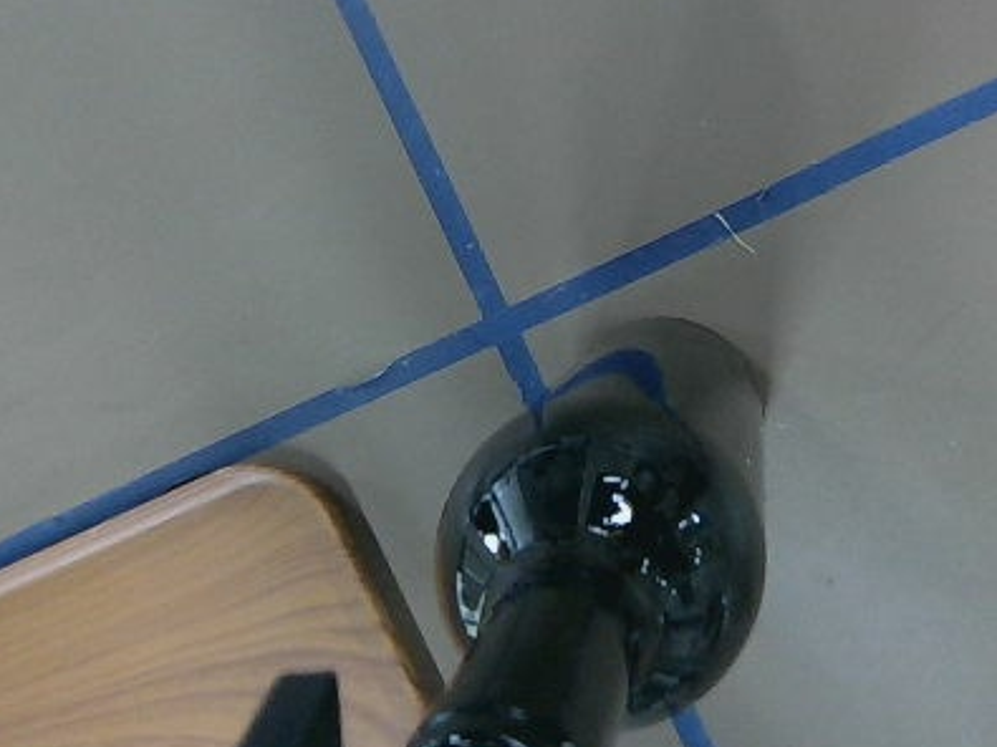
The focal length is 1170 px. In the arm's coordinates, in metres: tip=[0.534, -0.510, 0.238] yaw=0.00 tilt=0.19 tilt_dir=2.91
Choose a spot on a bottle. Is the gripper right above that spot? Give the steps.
Bottle: at (609, 564)
Where the gripper would land: (740, 506)
Offset right in the picture ~ -0.023 m
Offset up in the picture ~ -0.003 m
Picture right, in the arm's axes = (cos(yaw), sin(yaw)) = (cos(0.00), sin(0.00)) = (1.000, 0.000)
Picture up, in the arm's axes = (-sin(yaw), cos(yaw)) = (0.000, 1.000)
Move = offset right * picture right + offset up * picture up = -0.023 * (1.000, 0.000) + (-0.003) * (0.000, 1.000) = (-0.023, -0.003) m
Target = tip + move = (0.534, -0.510) + (-0.023, -0.003) = (0.511, -0.513) m
Distance to move = sqrt((-0.023)**2 + (-0.003)**2) = 0.023 m
Lined up (within 0.02 m)? 0.023 >= 0.02, so no
